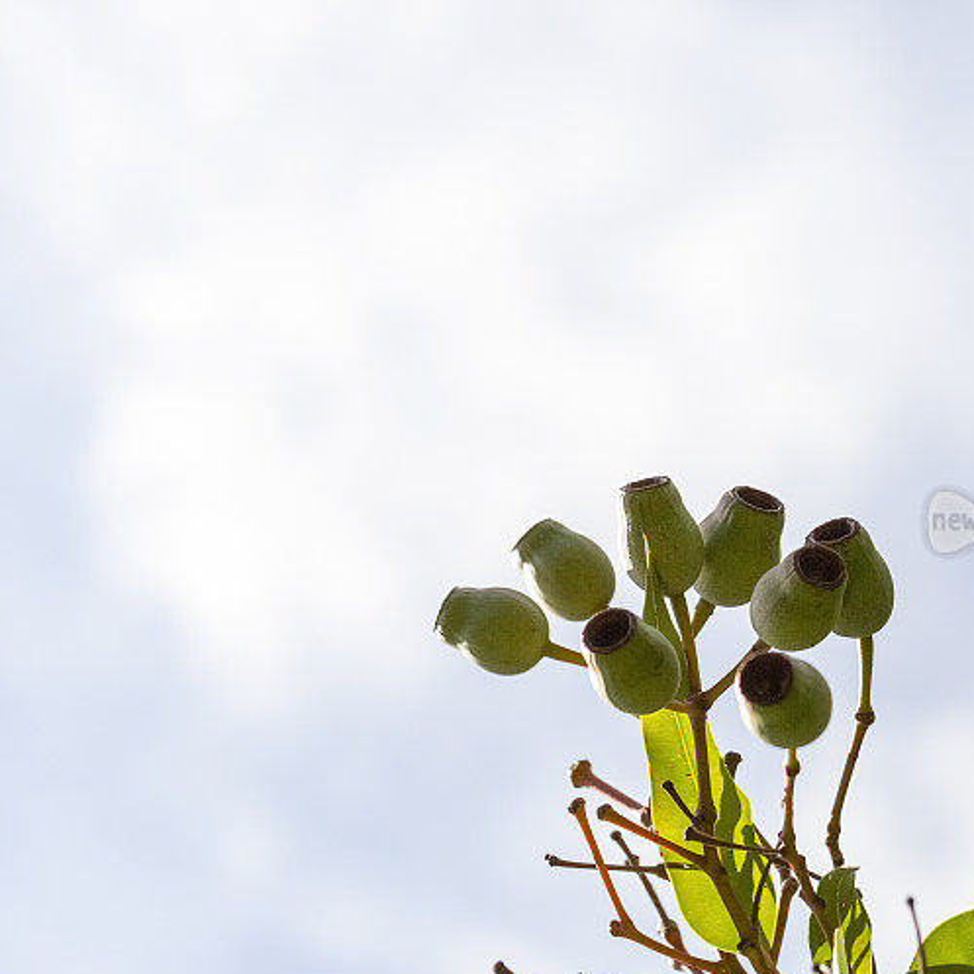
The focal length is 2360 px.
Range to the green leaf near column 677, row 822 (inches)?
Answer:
Close to 20 inches.
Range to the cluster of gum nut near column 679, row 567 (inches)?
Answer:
Close to 20 inches.
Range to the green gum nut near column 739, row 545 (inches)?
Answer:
Close to 20 inches.
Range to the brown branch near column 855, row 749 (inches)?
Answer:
Close to 20 inches.
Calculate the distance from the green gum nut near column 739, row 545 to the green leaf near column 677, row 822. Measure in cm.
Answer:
Straight line: 6 centimetres.
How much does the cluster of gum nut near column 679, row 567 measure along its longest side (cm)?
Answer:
That's around 10 centimetres.
